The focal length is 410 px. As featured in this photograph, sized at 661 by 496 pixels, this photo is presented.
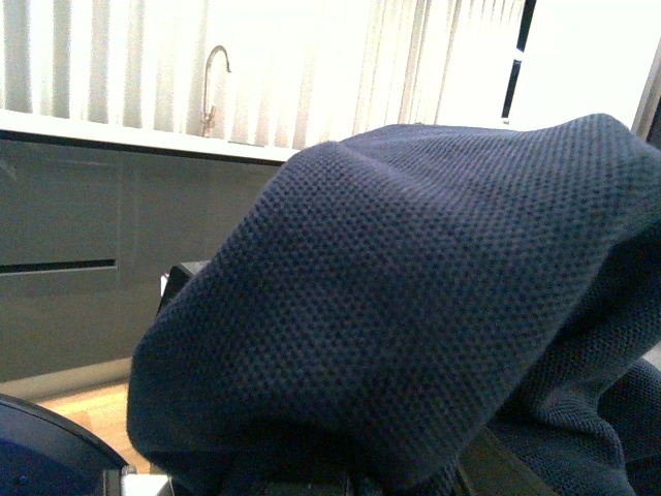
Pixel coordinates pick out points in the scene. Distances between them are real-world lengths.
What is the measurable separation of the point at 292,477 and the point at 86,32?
1556 millimetres

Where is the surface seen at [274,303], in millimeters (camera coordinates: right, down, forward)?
(-9, 8, 63)

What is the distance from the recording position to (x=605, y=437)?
8.8 cm

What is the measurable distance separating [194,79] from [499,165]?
162.2cm

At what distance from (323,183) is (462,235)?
0.076 ft

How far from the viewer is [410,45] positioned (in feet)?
7.31

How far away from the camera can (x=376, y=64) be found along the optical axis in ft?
6.91

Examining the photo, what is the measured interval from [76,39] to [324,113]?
1.03m

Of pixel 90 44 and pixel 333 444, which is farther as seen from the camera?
pixel 90 44

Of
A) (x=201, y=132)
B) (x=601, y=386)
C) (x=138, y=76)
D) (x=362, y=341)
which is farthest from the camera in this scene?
(x=201, y=132)

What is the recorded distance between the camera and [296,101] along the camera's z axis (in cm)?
181.8

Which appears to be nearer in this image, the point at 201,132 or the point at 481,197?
the point at 481,197

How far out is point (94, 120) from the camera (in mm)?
1319

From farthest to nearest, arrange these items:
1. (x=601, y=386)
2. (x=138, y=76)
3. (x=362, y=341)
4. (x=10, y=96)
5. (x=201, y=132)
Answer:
(x=201, y=132), (x=138, y=76), (x=10, y=96), (x=601, y=386), (x=362, y=341)

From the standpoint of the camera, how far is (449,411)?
2.34 inches

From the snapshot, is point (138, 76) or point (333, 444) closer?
point (333, 444)

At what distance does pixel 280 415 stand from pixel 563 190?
0.06 metres

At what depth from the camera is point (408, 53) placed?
2.23m

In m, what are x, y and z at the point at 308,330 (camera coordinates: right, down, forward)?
(-0.003, 0.011, 0.061)

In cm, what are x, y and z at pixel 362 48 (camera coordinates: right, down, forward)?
(15.1, -99.5, 198.7)

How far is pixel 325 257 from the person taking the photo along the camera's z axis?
63mm

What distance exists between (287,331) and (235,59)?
1.71m

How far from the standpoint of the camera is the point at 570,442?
0.09 meters
